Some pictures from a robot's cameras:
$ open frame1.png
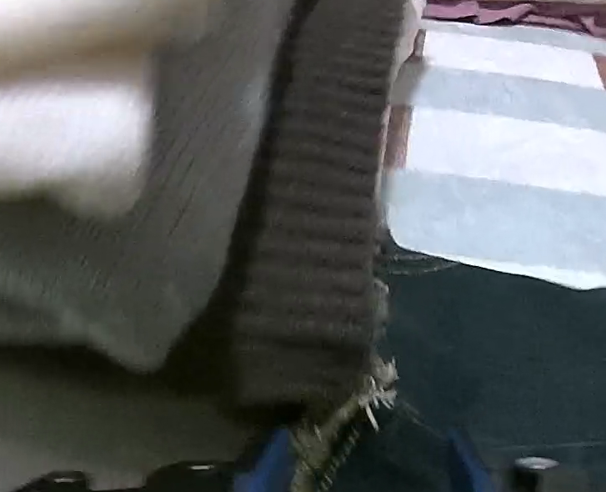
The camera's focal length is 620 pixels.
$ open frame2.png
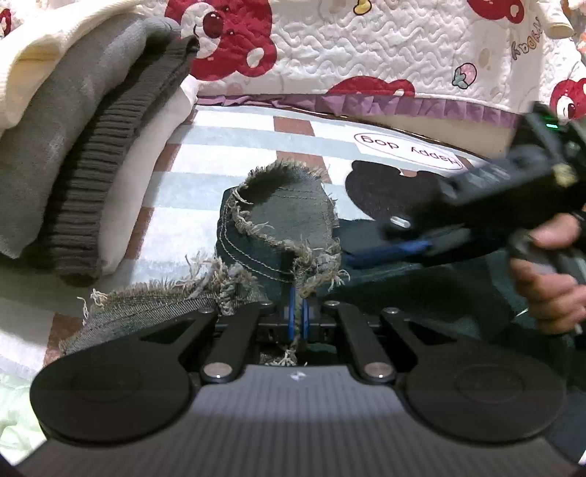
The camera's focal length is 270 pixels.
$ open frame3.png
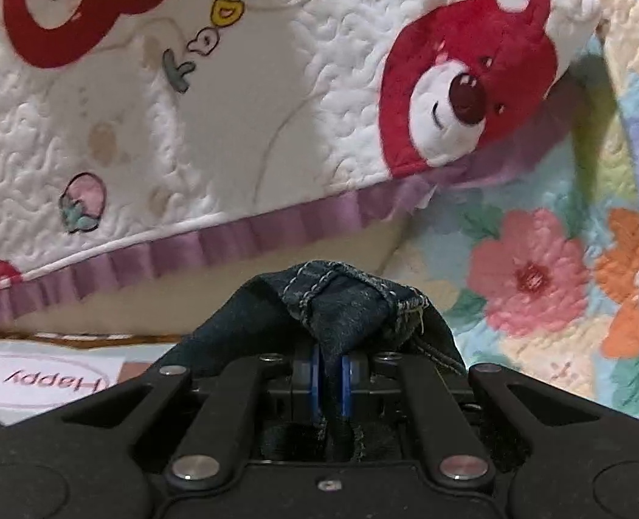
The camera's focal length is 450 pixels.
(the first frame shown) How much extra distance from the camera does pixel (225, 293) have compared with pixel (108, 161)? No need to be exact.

Pixel (225, 293) is 2 inches farther back.

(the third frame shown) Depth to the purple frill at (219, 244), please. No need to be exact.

Looks like 19 inches.

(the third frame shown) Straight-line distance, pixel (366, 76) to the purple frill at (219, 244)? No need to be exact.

About 9 inches.

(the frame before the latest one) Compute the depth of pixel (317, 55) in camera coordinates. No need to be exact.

It's roughly 17 inches from the lens.

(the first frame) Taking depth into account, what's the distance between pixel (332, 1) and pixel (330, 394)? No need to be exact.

I'd say 6 inches.

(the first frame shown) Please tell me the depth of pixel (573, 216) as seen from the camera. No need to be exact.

Maybe 12 inches.

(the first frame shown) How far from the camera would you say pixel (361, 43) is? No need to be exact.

Close to 8 inches.

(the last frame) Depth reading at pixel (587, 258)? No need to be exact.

About 18 inches.

